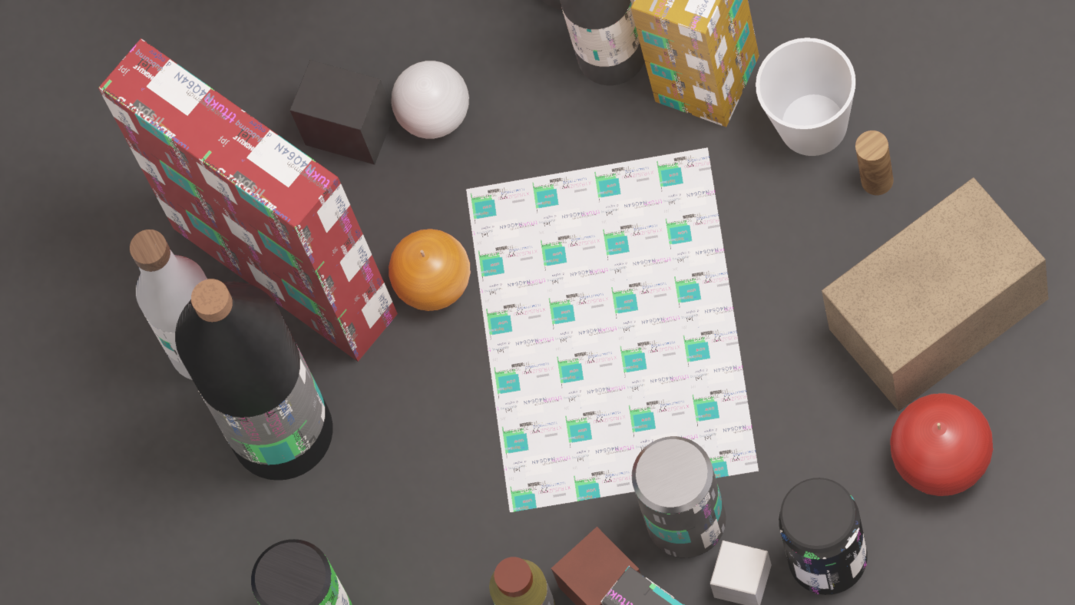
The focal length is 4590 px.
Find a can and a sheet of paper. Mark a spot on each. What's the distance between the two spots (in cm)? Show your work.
Can: at (679, 497), depth ≈ 368.4 cm
Sheet of paper: at (608, 325), depth ≈ 387.7 cm
Offset in the image plane ≈ 14.7 cm
Depth offset = 387.7 − 368.4 = 19.3 cm
Total distance = √(offset in the image plane² + depth offset²) = √(14.7² + 19.3²) = 24.3 cm
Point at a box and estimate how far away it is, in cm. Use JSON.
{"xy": [697, 53], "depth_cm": 380.0}
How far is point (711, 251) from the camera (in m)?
3.89
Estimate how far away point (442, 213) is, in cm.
393.5
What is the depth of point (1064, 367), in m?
3.81
